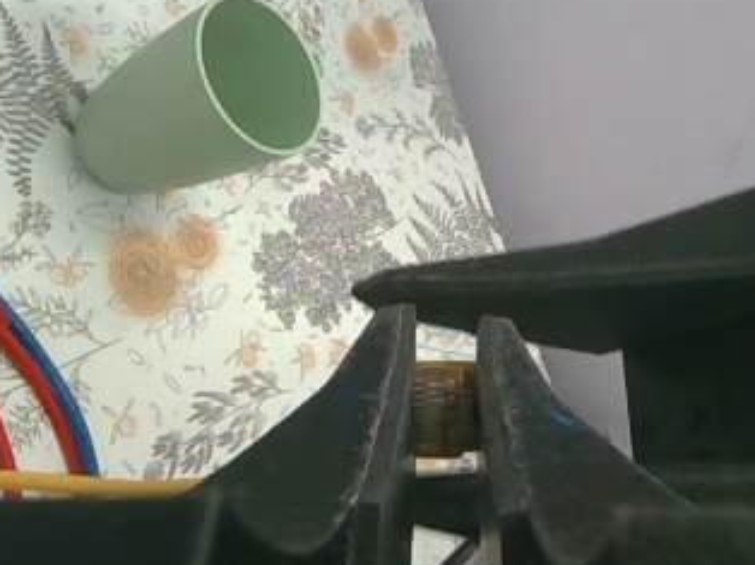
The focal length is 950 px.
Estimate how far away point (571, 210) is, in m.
0.804
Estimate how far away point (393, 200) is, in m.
0.673
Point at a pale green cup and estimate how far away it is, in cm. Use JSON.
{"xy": [200, 94], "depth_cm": 39.3}
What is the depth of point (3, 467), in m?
0.381
